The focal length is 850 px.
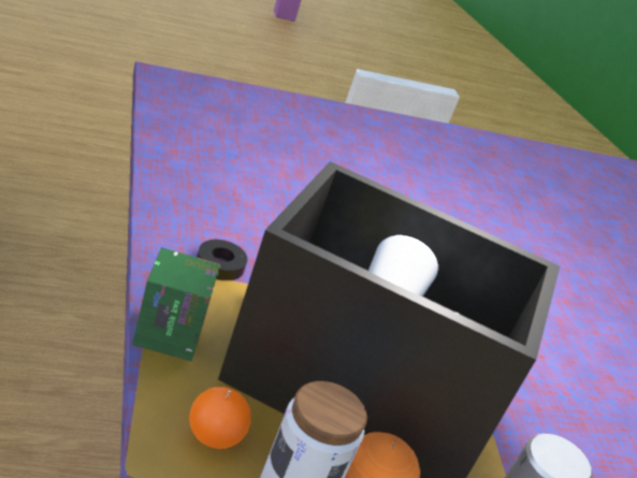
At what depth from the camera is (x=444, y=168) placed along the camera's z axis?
1.648 m

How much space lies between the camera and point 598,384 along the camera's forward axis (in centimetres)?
122.1

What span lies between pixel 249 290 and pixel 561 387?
50.9 cm

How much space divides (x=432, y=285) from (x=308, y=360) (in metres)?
0.208

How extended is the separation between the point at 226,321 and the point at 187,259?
0.123 m

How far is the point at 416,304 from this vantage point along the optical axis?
0.859 m

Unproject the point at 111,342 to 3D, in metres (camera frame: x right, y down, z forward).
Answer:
(-0.500, 0.249, 2.044)

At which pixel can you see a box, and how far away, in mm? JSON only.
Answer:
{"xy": [175, 304], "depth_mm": 967}

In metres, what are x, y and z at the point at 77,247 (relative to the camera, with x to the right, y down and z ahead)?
(-0.653, 0.023, 2.298)

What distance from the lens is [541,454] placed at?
895 mm

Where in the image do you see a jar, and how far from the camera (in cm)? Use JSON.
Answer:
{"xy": [312, 450], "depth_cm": 79.3}

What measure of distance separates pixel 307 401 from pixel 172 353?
0.257 meters

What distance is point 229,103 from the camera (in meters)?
1.605

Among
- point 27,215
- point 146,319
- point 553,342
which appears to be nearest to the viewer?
point 146,319

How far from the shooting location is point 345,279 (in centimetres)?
87.6

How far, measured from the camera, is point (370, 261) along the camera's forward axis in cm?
107.7

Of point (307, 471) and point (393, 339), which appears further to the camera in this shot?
point (393, 339)

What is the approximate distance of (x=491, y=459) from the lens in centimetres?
103.0

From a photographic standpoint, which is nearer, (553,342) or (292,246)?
(292,246)
